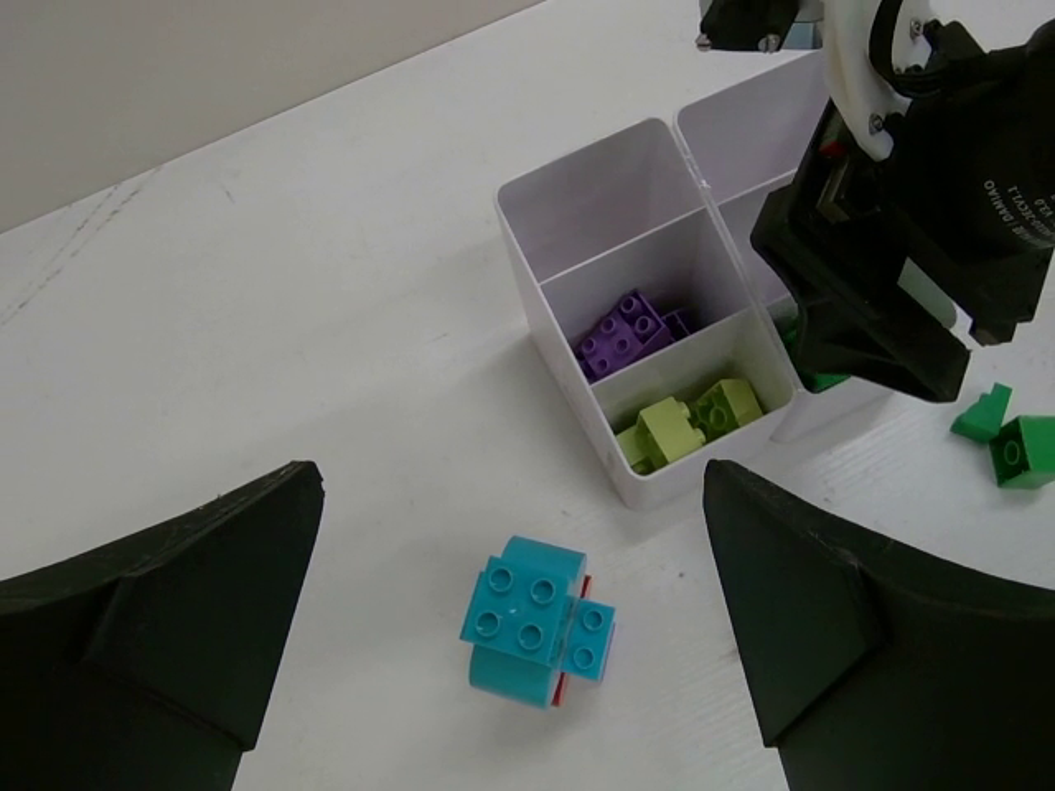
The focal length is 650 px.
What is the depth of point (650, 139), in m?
0.325
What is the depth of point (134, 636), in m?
0.082
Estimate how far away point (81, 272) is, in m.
0.493
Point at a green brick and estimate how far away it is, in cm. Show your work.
Pixel: (1024, 449)
Opposite edges: (1022, 417), (1022, 488)
Apparent size = 488 − 417 = 71 px
Real size ≈ 3.9 cm
Distance from the camera = focal length × real size / apparent size = 650 × 3.9 / 71 = 35.7 cm
